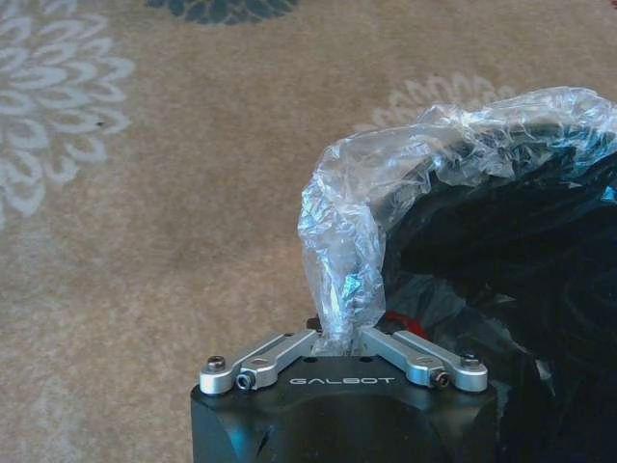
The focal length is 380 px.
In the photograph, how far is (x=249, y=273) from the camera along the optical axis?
45.8 cm

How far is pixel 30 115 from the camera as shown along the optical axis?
1.610 feet

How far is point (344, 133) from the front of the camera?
1.854ft

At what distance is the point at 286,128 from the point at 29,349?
16.04 inches

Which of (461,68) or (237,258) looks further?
(461,68)

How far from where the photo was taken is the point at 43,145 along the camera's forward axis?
18.82 inches

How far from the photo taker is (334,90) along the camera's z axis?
59.3cm

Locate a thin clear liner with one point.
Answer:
(424, 155)

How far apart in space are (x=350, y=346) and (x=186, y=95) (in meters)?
0.49

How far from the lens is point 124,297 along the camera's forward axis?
424 millimetres

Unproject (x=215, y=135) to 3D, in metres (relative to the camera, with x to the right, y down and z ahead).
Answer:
(-0.131, -0.140, 0.525)

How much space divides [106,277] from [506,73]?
2.355 ft

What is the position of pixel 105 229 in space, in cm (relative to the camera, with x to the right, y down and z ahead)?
(-24.4, -0.9, 45.0)

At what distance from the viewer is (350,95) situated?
1.949 feet

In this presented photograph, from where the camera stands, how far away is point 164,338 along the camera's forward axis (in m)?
0.41

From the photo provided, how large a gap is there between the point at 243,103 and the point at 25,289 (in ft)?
1.18

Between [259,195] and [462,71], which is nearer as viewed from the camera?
[259,195]

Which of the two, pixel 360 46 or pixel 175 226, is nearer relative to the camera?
pixel 175 226
